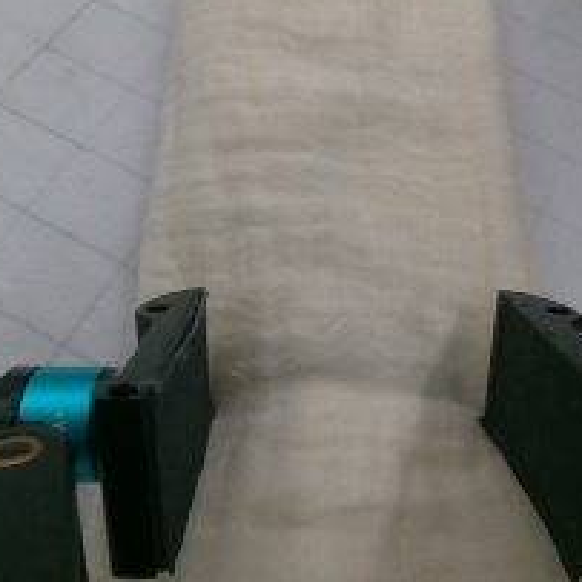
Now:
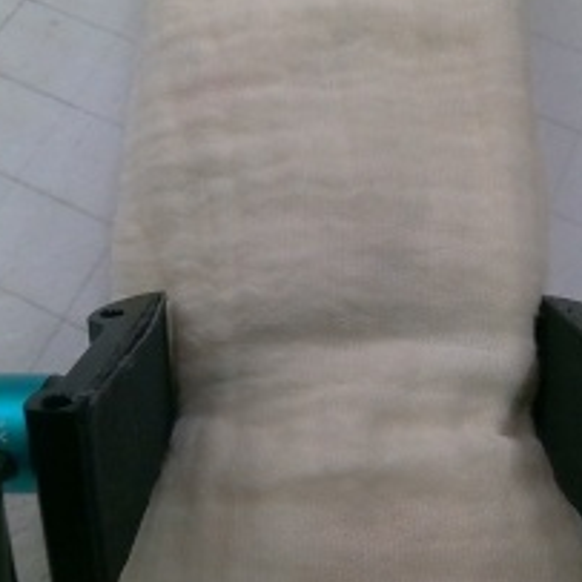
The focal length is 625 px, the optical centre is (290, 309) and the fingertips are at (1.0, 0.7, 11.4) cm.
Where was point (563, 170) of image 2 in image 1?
[527, 243]
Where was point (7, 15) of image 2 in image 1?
[25, 60]
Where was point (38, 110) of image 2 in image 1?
[50, 149]
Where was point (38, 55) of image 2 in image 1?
[53, 99]
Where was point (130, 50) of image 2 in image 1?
[143, 104]
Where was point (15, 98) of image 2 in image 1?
[28, 136]
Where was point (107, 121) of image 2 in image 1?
[116, 165]
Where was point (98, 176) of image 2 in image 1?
[105, 215]
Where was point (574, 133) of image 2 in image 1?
[536, 212]
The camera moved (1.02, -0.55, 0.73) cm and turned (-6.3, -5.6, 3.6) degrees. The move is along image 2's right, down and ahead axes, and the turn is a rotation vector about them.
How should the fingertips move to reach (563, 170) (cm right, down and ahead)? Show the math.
Match in image 1: (527, 243)
Lens distortion: small
Corrected for the turn = (527, 243) rotated by (6.3, 5.6, -3.6) degrees = (598, 150)
Disparity in x = 598 − 563 = 35 px
Pixels from centre = 598 − 290 = 308 px
Depth = (focal length × move right − pixels from centre × move ahead) ÷ disparity = (625 × 1.02 − 308 × 0.73) ÷ 35 = (637.5 − 224.84) ÷ 35 = 412.66 ÷ 35 = 11.8 cm
Right of the camera = (x − centre x) × depth ÷ focal length = (563 − 290) × 11.8 ÷ 625 = 5.2 cm
Down from the camera = (y − centre y) × depth ÷ focal length = (170 − 309) × 11.8 ÷ 625 = -2.6 cm
From the fingertips = (right, down, depth) − fingertips = (5.2, -2.6, 11.8) − (1.0, 0.7, 11.4) = (4.2, -3.3, 0.4) cm
Between the fingers? no
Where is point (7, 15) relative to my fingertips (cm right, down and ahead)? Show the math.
Match in image 1: (25, 60)
Lens distortion: small
Corrected for the turn = (25, 60) rotated by (6.3, 5.6, -3.6) degrees = (66, 4)
Disparity in x = 66 − 7 = 59 px
Pixels from centre = 66 − 290 = -224 px
Depth = (focal length × move right − pixels from centre × move ahead) ÷ disparity = (625 × 1.02 − (-224) × 0.73) ÷ 59 = (637.5 − (-163.52)) ÷ 59 = 801.02 ÷ 59 = 13.6 cm
Right of the camera = (x − centre x) × depth ÷ focal length = (7 − 290) × 13.6 ÷ 625 = -6.2 cm
Down from the camera = (y − centre y) × depth ÷ focal length = (15 − 309) × 13.6 ÷ 625 = -6.4 cm
From the fingertips = (right, down, depth) − fingertips = (-6.2, -6.4, 13.6) − (1.0, 0.7, 11.4) = (-7.2, -7.1, 2.2) cm
Between the fingers? no
